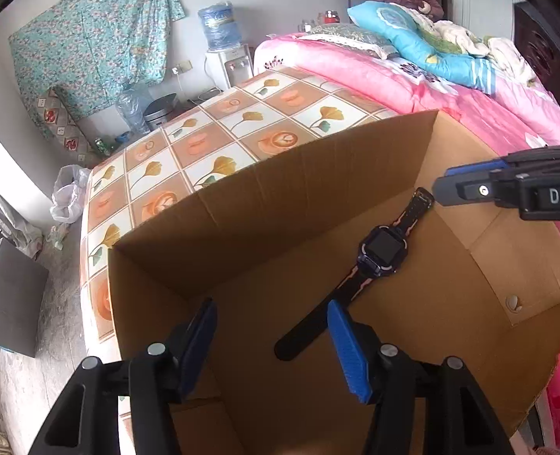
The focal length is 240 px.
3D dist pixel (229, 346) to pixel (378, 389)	6.4 inches.
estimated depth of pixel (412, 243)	8.8 inches.
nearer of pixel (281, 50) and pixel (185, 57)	Pixel (281, 50).
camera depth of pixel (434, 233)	8.9 inches.
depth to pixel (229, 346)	7.5 inches.
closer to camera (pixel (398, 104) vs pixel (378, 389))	Pixel (378, 389).
